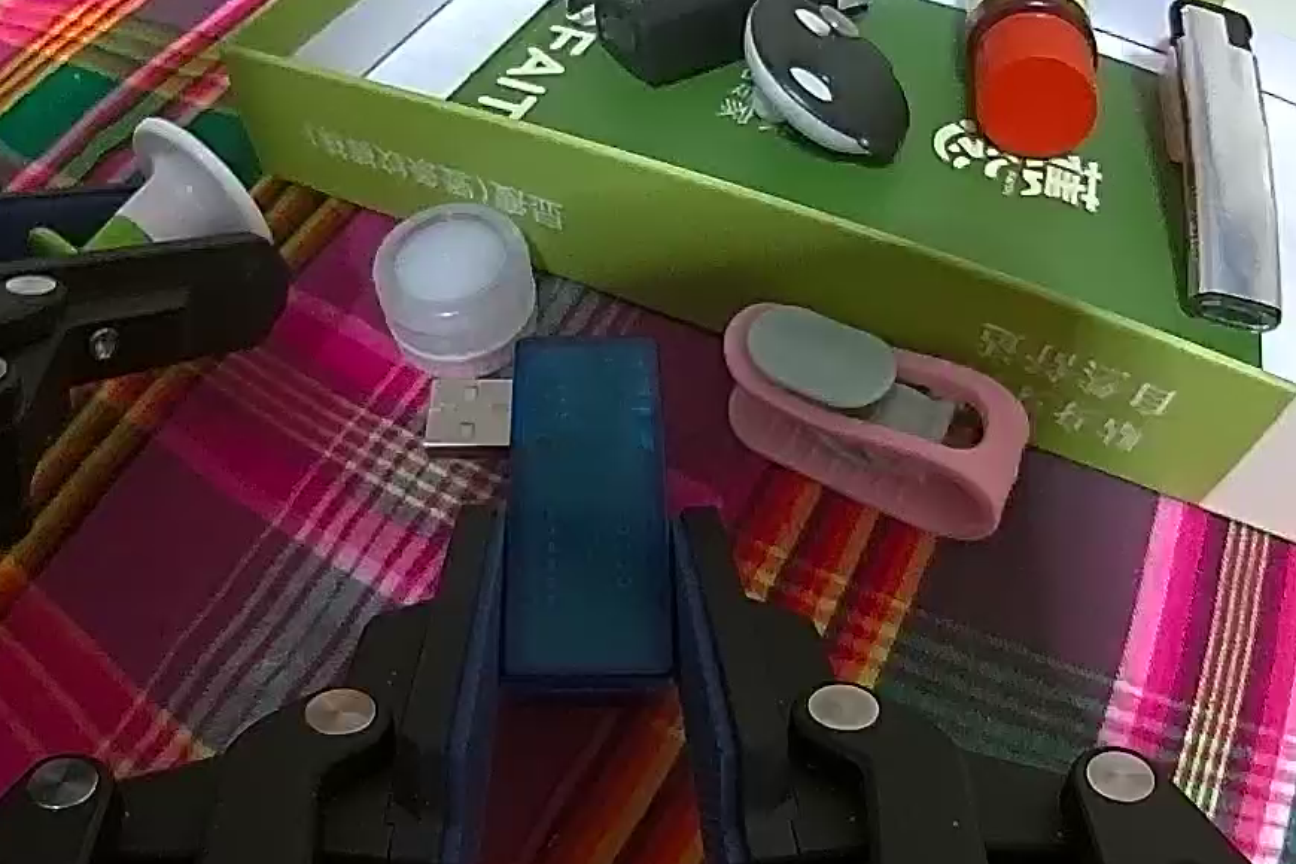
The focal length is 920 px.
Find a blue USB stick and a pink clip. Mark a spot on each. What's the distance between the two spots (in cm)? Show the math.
Blue USB stick: pixel (587, 565), depth ≈ 11.2 cm
Pink clip: pixel (952, 490), depth ≈ 12.3 cm
Offset across the image ≈ 5.3 cm
Depth offset = 12.3 - 11.2 = 1.1 cm
Straight-line distance = sqrt(offset across the image^2 + depth offset^2) = sqrt(5.3^2 + 1.1^2) = 5.4 cm
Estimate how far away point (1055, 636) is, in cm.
11.9
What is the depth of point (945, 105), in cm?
19.6
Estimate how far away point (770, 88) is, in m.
0.169
